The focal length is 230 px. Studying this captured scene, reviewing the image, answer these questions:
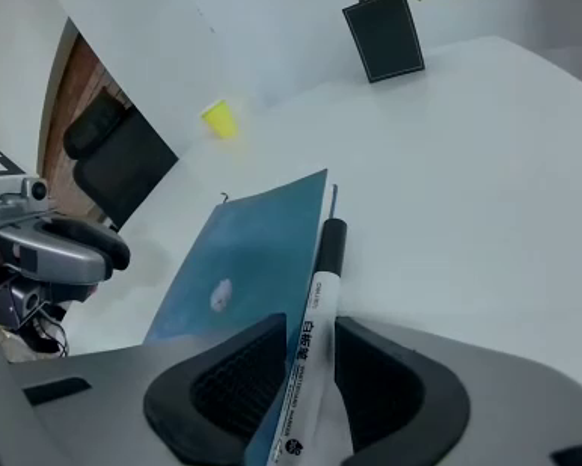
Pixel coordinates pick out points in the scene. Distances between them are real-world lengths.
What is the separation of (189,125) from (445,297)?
0.715m

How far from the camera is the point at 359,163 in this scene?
19.2 centimetres

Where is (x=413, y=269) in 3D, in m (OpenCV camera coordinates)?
(0.067, 0.021, 0.115)

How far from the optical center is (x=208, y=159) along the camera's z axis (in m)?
0.443

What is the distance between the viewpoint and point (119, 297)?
281mm

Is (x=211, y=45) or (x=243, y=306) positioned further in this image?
(x=211, y=45)

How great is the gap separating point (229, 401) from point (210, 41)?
1.917 feet

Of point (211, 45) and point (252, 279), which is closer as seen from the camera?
point (252, 279)

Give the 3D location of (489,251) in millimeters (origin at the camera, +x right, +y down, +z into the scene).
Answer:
(103, 12, 95)

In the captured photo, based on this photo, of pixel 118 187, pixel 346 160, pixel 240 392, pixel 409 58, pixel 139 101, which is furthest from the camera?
pixel 118 187

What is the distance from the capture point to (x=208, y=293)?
0.564 feet

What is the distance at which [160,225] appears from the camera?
352mm

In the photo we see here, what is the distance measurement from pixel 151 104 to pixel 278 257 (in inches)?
27.70

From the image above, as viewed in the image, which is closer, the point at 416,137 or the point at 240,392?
the point at 240,392

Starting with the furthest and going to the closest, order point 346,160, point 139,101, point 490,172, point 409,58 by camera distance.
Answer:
point 139,101 → point 409,58 → point 346,160 → point 490,172

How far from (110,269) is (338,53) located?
492 mm

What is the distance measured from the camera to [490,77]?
0.167m

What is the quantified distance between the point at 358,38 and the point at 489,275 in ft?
1.086

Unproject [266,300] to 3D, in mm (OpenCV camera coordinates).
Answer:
(-15, 42, 138)

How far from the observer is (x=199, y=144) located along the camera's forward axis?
1.974 ft

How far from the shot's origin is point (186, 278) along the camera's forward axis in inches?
7.93

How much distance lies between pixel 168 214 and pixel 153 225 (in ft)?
0.135

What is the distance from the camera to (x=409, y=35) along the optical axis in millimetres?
211
